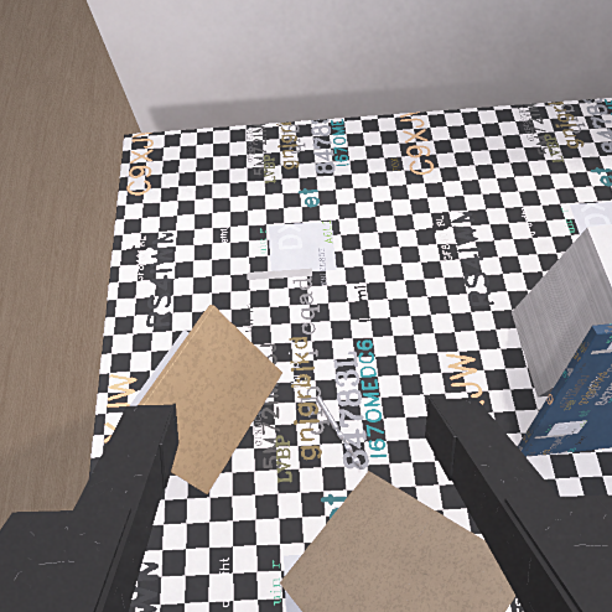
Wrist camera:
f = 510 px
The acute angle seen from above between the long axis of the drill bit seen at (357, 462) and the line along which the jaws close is 62°.
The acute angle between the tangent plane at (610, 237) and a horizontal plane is 0°.
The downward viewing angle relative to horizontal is 66°.
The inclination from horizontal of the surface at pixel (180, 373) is 54°.
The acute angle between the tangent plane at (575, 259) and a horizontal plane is 90°.
